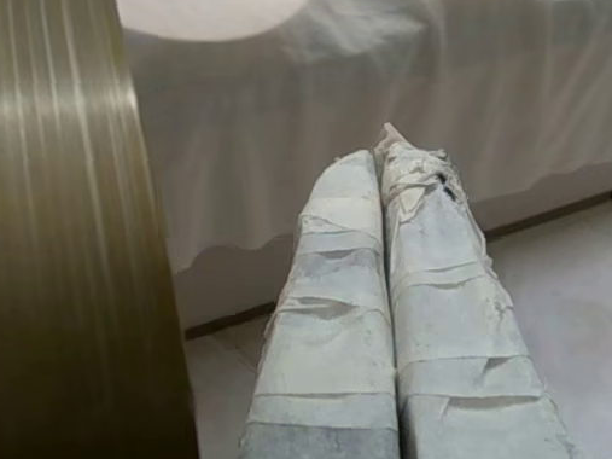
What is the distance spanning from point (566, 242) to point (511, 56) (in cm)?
50.9

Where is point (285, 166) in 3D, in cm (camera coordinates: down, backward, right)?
(-6.2, -76.3, -1.9)

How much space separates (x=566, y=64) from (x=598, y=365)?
47.0 cm

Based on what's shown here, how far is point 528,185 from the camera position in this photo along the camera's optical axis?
3.434 feet

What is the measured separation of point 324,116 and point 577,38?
296mm

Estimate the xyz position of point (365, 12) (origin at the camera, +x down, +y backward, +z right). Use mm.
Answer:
(-199, -708, 55)

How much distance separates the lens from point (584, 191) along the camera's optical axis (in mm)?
1181

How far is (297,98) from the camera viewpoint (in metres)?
0.695

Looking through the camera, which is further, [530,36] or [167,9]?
[530,36]

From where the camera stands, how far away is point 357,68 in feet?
2.306

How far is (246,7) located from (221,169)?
152 mm

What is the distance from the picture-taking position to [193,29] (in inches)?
24.57

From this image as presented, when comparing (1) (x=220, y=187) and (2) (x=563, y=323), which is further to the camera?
(2) (x=563, y=323)

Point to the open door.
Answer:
[24, 198]

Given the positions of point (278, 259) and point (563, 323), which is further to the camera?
point (563, 323)

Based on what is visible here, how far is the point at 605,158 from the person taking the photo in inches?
42.81

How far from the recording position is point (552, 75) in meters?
0.839

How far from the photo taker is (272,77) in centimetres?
66.3
